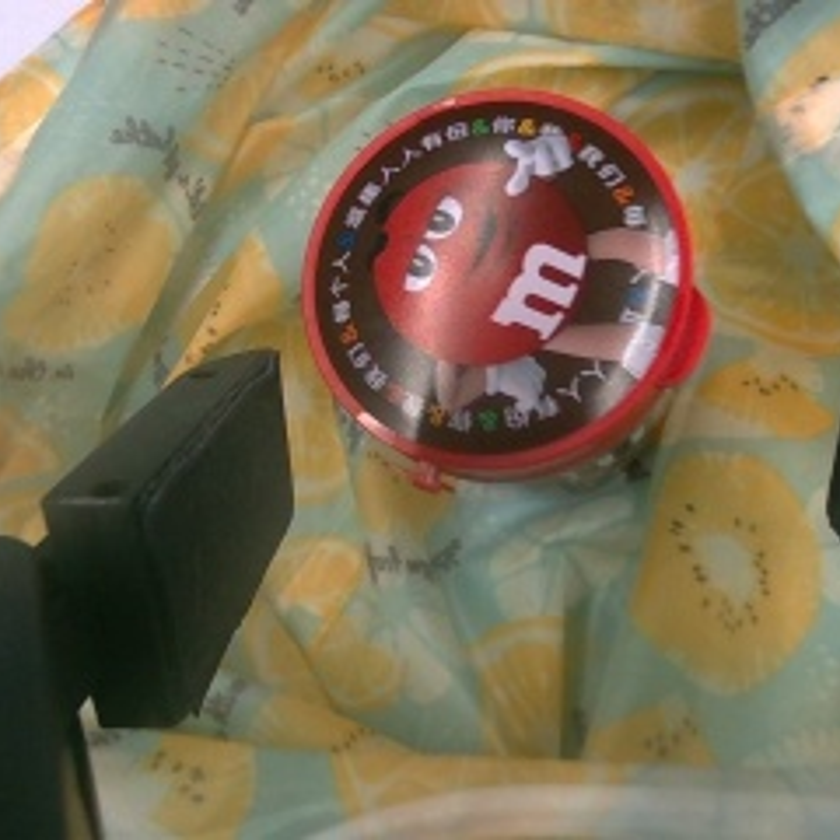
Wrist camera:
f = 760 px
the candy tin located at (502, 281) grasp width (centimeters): 6
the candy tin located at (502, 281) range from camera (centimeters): 12
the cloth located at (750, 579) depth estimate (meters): 0.15
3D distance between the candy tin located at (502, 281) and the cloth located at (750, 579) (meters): 0.08
